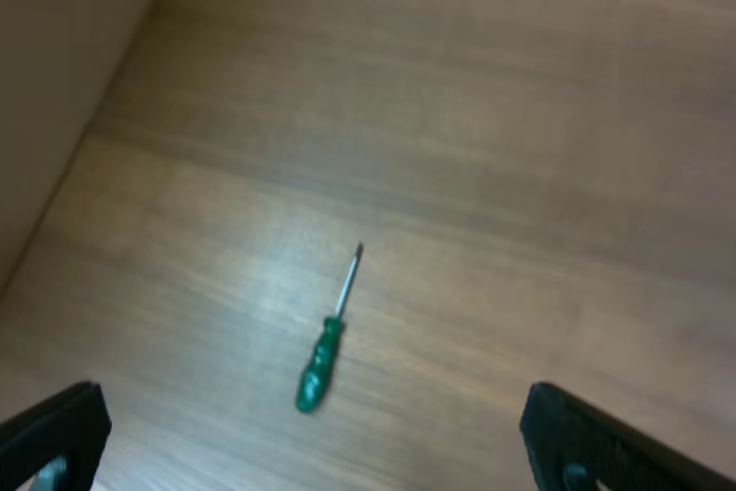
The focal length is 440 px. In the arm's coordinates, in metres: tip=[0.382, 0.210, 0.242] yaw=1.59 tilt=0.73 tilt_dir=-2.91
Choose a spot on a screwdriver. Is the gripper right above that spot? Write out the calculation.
Screwdriver: pixel (315, 377)
Spot straight below the gripper: (378, 374)
Gap right in the picture ≈ -0.046 m
Gap up in the picture ≈ -0.002 m
Picture right, in the arm's axes = (cos(yaw), sin(yaw)) = (cos(1.59), sin(1.59)) = (-0.019, 1.000)
Picture up, in the arm's axes = (-sin(yaw), cos(yaw)) = (-1.000, -0.019)
Move = gap right × picture right + gap up × picture up = -0.046 × (-0.019, 1.000) + (-0.002) × (-1.000, -0.019) = (0.003, -0.046) m
Target = tip + move = (0.382, 0.210) + (0.003, -0.046) = (0.385, 0.164) m
Length of the move = √(0.003² + (-0.046)²) = 0.046 m
Lined up (within 0.02 m)? 0.046 ≥ 0.02, so no
